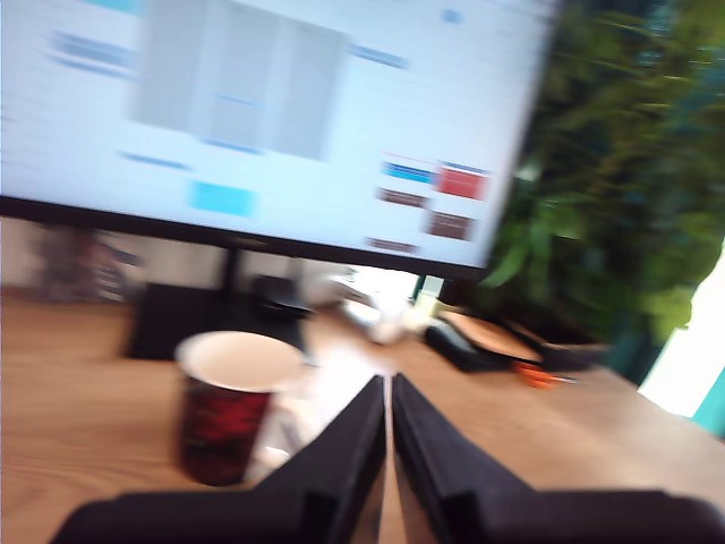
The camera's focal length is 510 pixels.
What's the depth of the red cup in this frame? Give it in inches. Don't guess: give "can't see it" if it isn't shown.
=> 13.0 inches
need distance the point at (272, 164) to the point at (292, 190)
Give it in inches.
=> 1.3 inches
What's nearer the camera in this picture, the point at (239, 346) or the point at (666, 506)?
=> The point at (666, 506)
